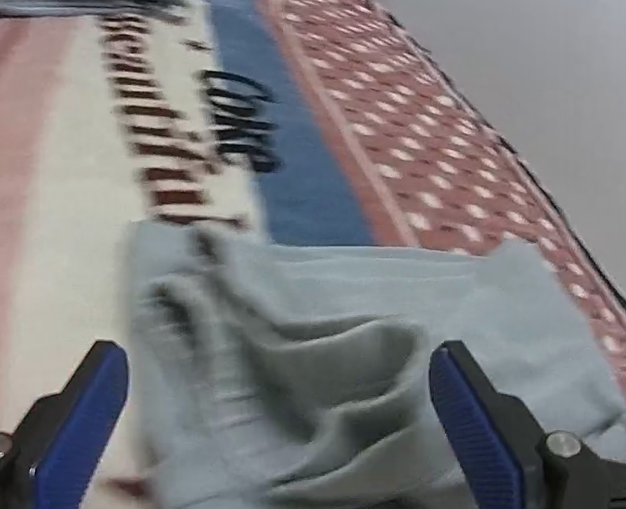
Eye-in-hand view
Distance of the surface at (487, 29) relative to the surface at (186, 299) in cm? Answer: 233.8 cm
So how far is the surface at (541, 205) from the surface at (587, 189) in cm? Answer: 138.1 cm
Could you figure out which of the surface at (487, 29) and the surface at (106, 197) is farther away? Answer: the surface at (487, 29)
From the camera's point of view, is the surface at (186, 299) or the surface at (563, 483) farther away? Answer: the surface at (186, 299)
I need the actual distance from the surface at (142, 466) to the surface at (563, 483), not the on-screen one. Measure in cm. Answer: 15.6 cm
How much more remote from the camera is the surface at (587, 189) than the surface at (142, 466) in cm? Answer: 146.8 cm
